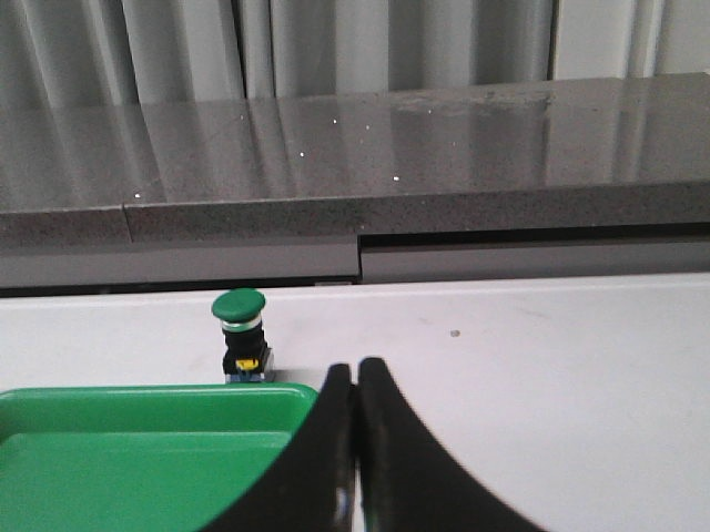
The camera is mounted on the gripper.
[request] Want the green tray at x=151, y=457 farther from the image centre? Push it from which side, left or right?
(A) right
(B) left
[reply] (A)
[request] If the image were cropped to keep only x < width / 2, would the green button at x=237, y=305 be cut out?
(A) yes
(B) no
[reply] (B)
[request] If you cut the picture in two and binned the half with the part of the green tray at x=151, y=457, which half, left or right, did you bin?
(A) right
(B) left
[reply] (B)
